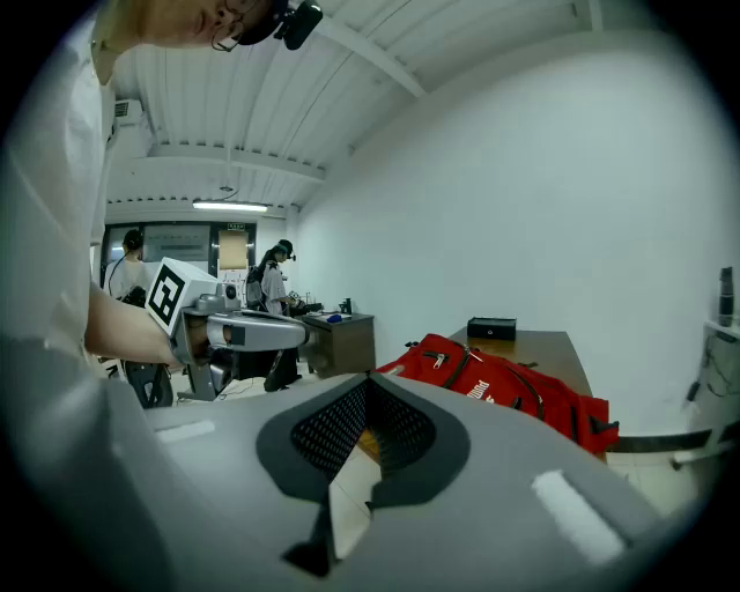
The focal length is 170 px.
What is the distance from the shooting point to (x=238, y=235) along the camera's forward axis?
3.333 meters

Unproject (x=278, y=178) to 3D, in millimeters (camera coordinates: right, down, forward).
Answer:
(-1624, -1988, 2518)

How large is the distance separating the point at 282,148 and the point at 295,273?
7.768 feet

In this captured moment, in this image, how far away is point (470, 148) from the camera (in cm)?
87.9

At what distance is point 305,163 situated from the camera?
224.3 cm

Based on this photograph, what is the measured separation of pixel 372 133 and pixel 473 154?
4.312 ft

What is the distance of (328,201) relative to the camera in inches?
93.41

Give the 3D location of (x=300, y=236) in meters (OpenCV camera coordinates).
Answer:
(-1.456, -1.148, 3.339)

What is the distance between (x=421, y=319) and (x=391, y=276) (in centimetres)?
46.6

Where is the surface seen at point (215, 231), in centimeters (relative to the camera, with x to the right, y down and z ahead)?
(-348.3, -136.0, 302.7)

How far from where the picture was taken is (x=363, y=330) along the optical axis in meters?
1.705

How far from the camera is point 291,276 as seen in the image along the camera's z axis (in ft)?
11.618

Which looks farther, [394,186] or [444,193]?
[394,186]

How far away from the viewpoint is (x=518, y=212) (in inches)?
29.36

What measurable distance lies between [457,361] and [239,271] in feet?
14.659

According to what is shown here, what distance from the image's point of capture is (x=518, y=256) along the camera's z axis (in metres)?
0.778

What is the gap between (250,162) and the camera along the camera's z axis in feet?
5.780

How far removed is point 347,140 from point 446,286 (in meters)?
2.209

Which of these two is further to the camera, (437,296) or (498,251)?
(437,296)

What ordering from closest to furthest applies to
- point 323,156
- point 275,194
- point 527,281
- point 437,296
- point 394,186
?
point 527,281 → point 437,296 → point 394,186 → point 323,156 → point 275,194

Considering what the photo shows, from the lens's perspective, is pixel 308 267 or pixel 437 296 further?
pixel 308 267

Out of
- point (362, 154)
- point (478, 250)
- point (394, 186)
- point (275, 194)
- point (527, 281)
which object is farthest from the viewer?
point (275, 194)

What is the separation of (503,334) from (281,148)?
3.077 m
